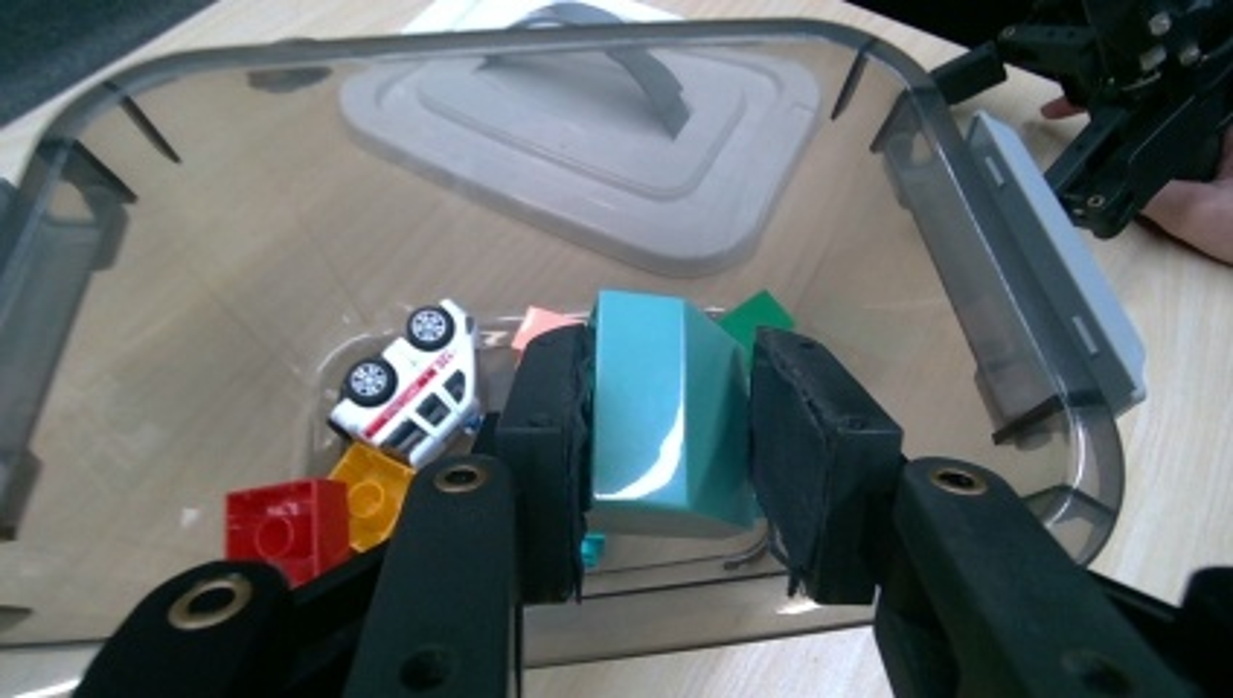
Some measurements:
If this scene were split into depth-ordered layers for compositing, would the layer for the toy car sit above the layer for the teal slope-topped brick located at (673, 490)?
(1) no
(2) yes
(1)

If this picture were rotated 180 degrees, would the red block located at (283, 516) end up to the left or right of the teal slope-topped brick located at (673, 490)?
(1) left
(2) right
(2)

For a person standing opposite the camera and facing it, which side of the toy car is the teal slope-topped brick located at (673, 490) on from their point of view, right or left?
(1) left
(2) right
(1)

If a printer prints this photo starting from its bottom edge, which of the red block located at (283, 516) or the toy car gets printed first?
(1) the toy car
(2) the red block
(2)

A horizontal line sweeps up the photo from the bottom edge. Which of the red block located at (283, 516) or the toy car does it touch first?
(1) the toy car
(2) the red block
(2)

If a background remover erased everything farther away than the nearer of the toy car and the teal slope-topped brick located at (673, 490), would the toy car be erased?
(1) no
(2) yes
(2)

